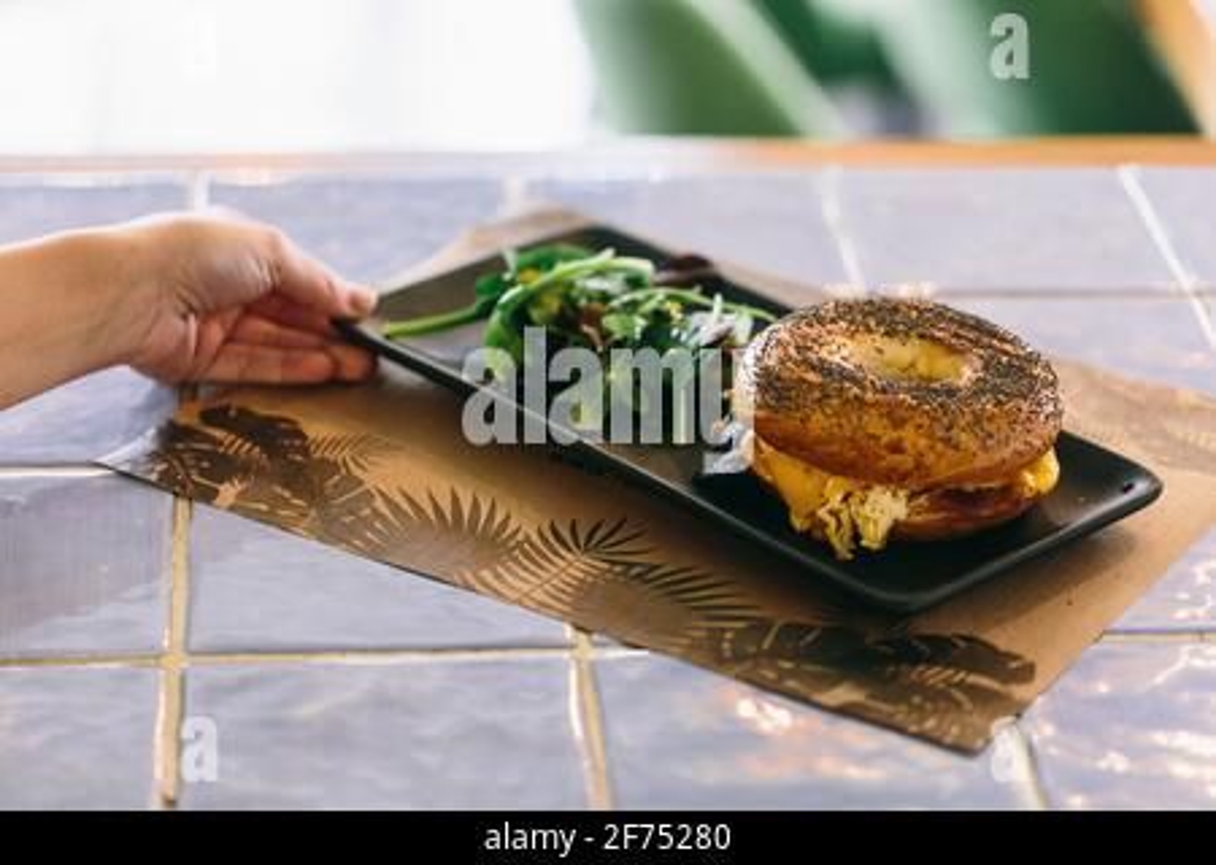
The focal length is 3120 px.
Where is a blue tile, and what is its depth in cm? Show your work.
Pixel: (768, 750)
Endpoints: (606, 717), (1022, 798)
Size in pixels = √((1022 − 606)² + (798 − 717)²) = 424 px
Real size ≈ 13.5 cm
Distance from the camera = focal length × real size / size in pixels = 3120 × 13.5 / 424 = 99.3 cm
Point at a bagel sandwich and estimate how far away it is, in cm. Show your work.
Pixel: (898, 420)
Endpoints: (733, 404), (1055, 439)
Size in pixels = √((1055 − 733)² + (439 − 404)²) = 324 px
Real size ≈ 11.0 cm
Distance from the camera = focal length × real size / size in pixels = 3120 × 11.0 / 324 = 105.9 cm
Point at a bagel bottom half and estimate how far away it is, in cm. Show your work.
Pixel: (895, 504)
Endpoints: (752, 468), (1047, 493)
Size in pixels = √((1047 − 752)² + (493 − 468)²) = 296 px
Real size ≈ 10.0 cm
Distance from the camera = focal length × real size / size in pixels = 3120 × 10.0 / 296 = 105.4 cm
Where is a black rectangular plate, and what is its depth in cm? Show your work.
Pixel: (752, 501)
Endpoints: (347, 323), (1084, 533)
Size in pixels = √((1084 − 347)² + (533 − 323)²) = 766 px
Real size ≈ 26.6 cm
Distance from the camera = focal length × real size / size in pixels = 3120 × 26.6 / 766 = 108.3 cm
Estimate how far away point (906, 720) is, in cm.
100.3
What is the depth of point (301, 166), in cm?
140.6
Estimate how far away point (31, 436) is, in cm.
116.2
